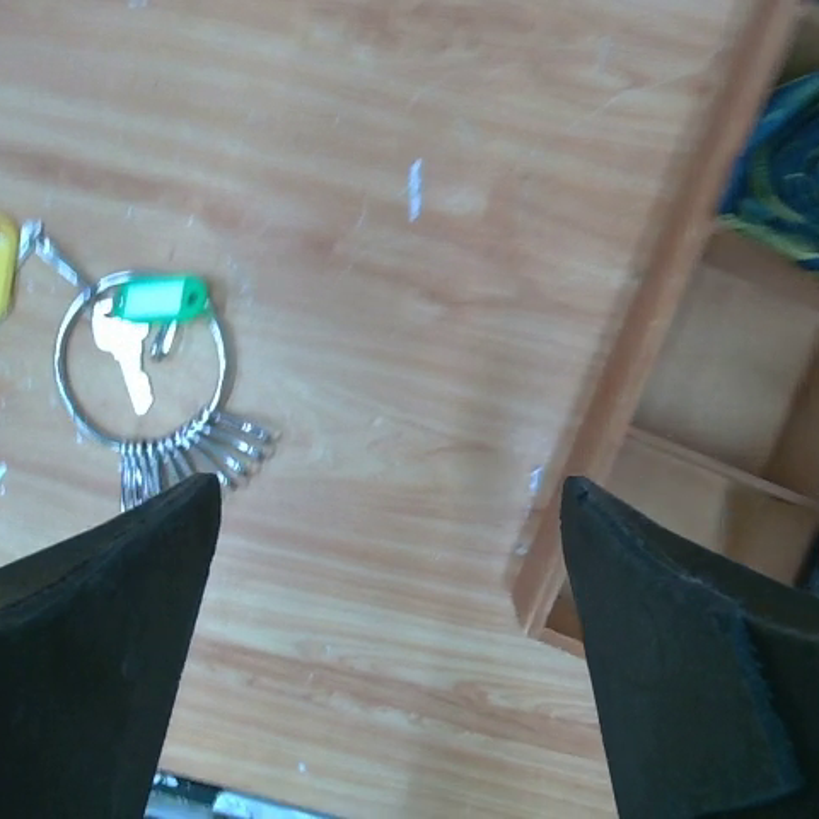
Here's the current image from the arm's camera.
Turning the photo upside down by spinning it 180 degrees, on which side would the shallow wooden compartment tray located at <768, 401> appear, left or right?
Left.
To move the shallow wooden compartment tray located at <768, 401> closer to the middle of the picture, which way would it have to go, left or right?
Left.
